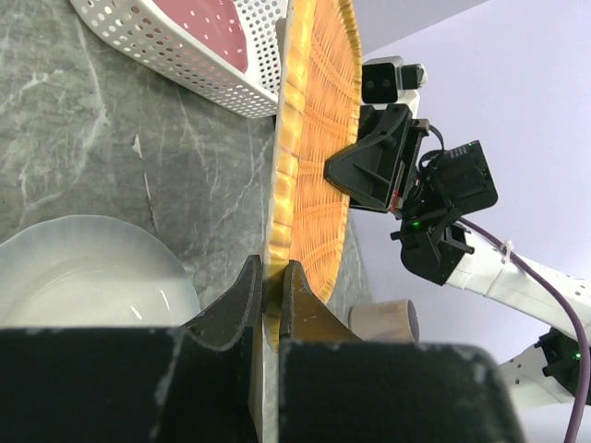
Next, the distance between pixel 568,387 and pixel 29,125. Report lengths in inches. 24.6 inches
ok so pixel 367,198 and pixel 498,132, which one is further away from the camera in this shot pixel 498,132
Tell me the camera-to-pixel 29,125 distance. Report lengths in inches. 10.5 inches
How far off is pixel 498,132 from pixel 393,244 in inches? 13.2 inches
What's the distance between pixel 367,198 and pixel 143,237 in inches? 7.4 inches
